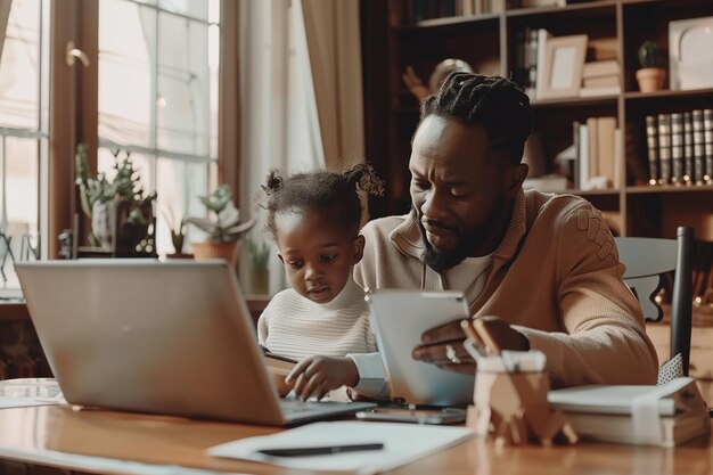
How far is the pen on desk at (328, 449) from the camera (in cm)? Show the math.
Edges: (259, 454), (384, 446)
True span ≈ 11.5 cm
Span in pixels = √((384 − 259)² + (454 − 446)²) = 125 px
Focal length ≈ 980 px
Depth = focal length × true span / span in pixels = 980 × 11.5 / 125 = 90.2 cm
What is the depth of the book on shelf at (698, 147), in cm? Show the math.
Edges: (697, 110), (699, 184)
True span ≈ 25.8 cm
Span in pixels = √((699 − 697)² + (184 − 110)²) = 74 px
Depth = focal length × true span / span in pixels = 980 × 25.8 / 74 = 341.7 cm
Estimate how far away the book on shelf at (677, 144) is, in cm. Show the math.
Edges: (676, 113), (676, 184)
True span ≈ 25.0 cm
Span in pixels = 184 − 113 = 71 px
Depth = focal length × true span / span in pixels = 980 × 25.0 / 71 = 345.1 cm
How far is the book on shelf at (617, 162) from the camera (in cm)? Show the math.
Edges: (618, 128), (617, 188)
True span ≈ 21.7 cm
Span in pixels = √((618 − 617)² + (188 − 128)²) = 60 px
Depth = focal length × true span / span in pixels = 980 × 21.7 / 60 = 354.4 cm
